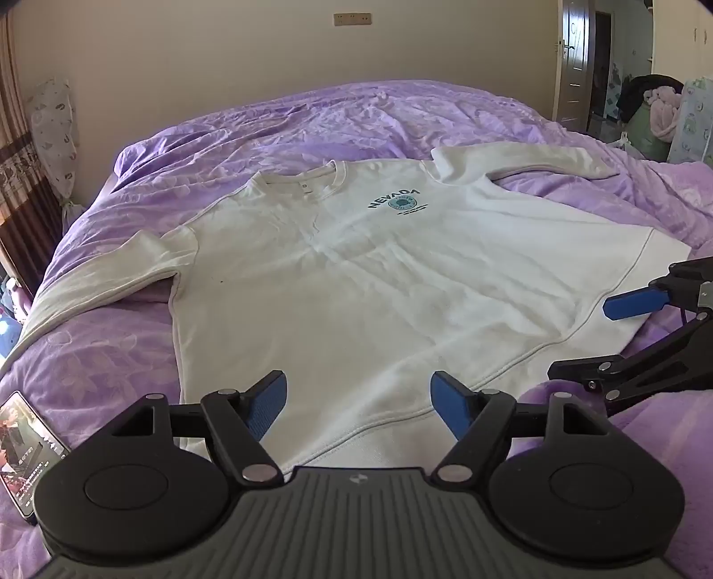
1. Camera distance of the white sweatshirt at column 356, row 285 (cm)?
It's about 36.0 centimetres away.
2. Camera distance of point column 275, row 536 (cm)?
Estimated at 4.3 centimetres.
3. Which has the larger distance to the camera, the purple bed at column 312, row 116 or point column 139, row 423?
The purple bed at column 312, row 116 is farther.
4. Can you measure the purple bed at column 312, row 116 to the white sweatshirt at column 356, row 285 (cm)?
Approximately 85.9 centimetres.
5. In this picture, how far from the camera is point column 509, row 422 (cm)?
That's 7.8 centimetres.
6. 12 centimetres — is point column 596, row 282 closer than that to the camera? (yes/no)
No.
